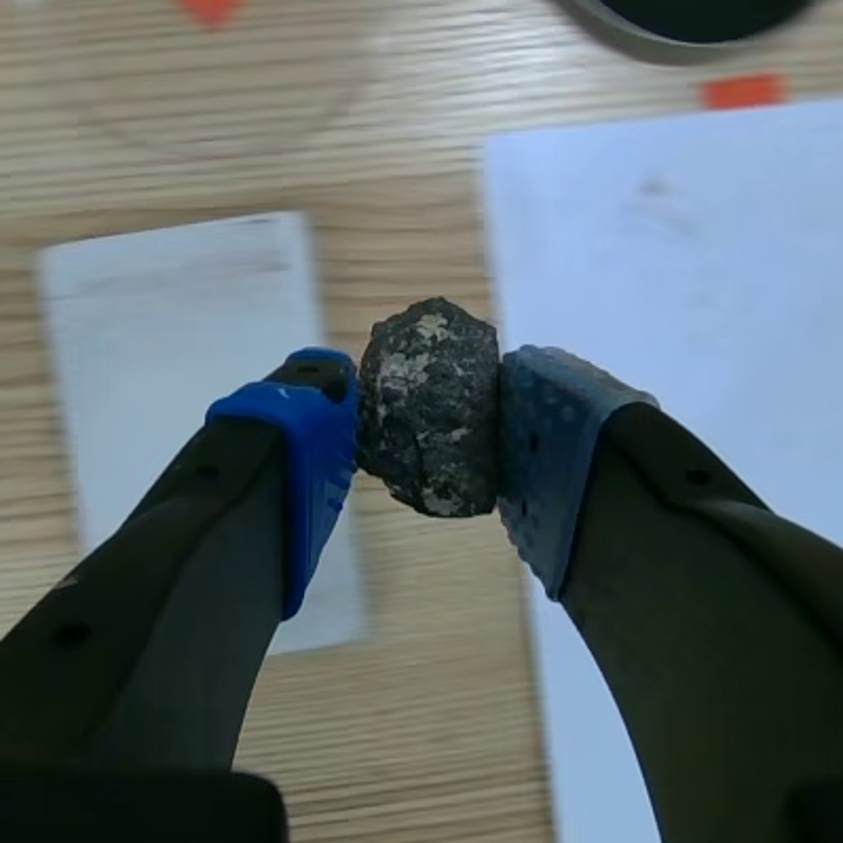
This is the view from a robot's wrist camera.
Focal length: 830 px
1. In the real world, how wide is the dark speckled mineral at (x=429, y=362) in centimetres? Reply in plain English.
My estimate is 2.2 cm.
